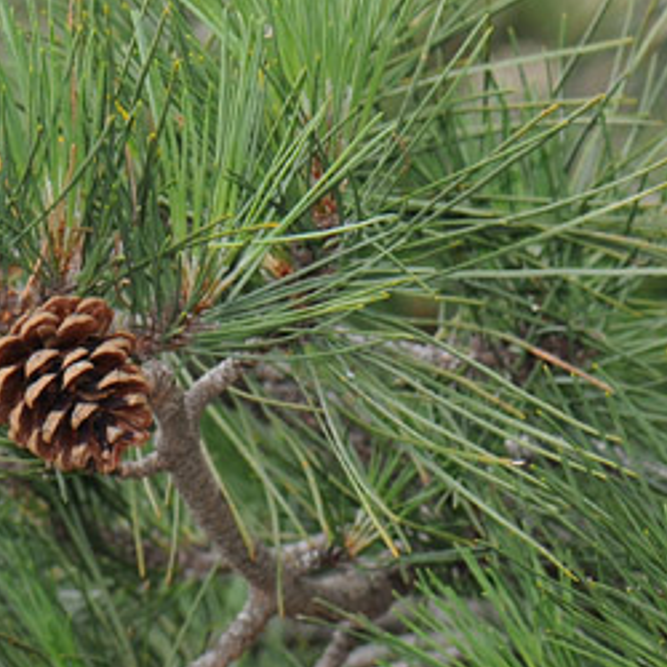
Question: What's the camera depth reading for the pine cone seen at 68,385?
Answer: 32.9 in

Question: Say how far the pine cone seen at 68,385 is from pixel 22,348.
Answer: 0.8 in

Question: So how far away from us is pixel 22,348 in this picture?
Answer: 33.2 in

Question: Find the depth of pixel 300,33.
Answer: 34.3 in

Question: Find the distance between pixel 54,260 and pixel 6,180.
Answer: 1.4 in

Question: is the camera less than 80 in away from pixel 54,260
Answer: yes

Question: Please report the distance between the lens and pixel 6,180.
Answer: 32.8 in

